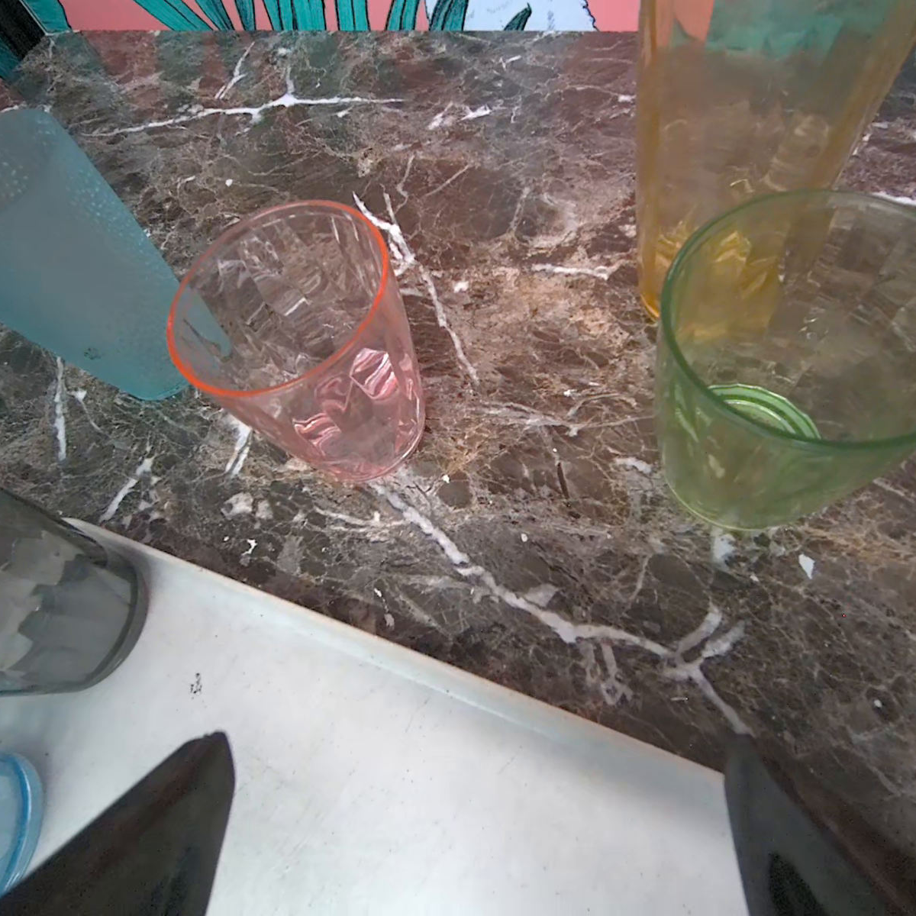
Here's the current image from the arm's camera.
Does dragging the tall amber tumbler @ (739,143) rightward take it away from the middle of the image?
A. no B. yes
B
If you removed whichever of the green tumbler @ (819,357) or the frosted teal tumbler @ (33,246) is further left in the image, which would remain?
A. the frosted teal tumbler B. the green tumbler
B
If the image were wrongly displayed as its mirror image, which way would one look from the frosted teal tumbler @ (33,246) to find the tall amber tumbler @ (739,143), right or left?
A. left B. right
A
Turn this photo upside down. Is the green tumbler @ (819,357) then to the right or left of the gripper?
A. left B. right
A
